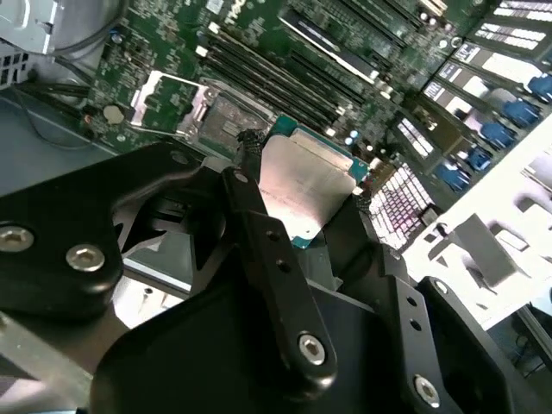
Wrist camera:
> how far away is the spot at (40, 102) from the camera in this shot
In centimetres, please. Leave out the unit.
37.0
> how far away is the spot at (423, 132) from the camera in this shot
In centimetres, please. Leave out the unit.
30.2
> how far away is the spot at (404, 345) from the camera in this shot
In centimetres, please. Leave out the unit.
7.5
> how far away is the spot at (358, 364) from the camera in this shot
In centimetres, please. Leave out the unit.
7.2
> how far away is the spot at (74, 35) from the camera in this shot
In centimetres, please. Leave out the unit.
33.3
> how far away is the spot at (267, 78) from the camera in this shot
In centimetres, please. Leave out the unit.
33.8
